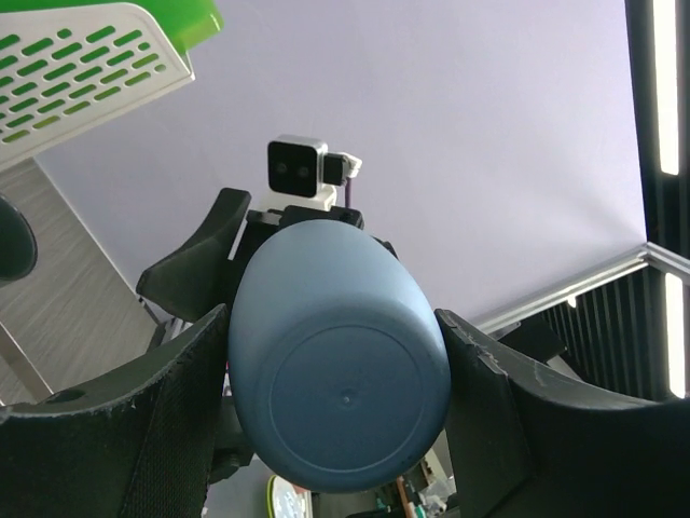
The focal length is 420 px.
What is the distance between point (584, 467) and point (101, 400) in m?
0.074

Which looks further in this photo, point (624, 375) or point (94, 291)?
point (624, 375)

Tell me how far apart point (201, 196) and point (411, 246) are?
1.251 feet

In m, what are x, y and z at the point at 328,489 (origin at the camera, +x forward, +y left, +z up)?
(0.104, 0.004, -0.056)

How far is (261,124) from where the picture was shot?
66.3cm

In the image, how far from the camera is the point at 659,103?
1937mm

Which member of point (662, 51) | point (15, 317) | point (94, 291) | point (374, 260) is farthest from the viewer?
point (662, 51)

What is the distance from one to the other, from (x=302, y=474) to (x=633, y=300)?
351.4cm

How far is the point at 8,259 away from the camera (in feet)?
1.180

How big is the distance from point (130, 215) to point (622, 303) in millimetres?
3457

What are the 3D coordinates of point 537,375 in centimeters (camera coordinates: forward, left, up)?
(8.4, -3.8, -2.3)

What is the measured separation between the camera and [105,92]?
0.392m

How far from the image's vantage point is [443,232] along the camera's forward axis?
791 millimetres

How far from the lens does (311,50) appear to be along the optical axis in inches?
24.78

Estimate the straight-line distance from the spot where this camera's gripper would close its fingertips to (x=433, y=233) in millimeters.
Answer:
664

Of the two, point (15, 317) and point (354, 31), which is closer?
point (15, 317)

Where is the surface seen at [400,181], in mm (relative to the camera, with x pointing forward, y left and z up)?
(737, -95, 138)

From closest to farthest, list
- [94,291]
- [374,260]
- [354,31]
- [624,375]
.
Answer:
[374,260] → [94,291] → [354,31] → [624,375]

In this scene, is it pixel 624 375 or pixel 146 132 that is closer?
pixel 146 132

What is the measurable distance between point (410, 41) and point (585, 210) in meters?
0.469

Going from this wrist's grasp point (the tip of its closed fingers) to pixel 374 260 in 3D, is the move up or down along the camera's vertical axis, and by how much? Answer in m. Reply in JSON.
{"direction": "up", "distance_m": 0.018}

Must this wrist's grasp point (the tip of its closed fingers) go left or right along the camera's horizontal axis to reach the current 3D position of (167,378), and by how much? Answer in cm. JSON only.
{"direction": "left", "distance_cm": 3.2}

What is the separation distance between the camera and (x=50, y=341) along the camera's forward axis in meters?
0.464

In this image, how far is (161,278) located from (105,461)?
6.88 inches

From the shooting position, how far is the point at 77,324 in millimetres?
516

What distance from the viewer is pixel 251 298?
11.9 cm

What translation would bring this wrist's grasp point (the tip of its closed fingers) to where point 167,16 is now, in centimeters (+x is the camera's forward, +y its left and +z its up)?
(25.8, 17.0, 25.6)
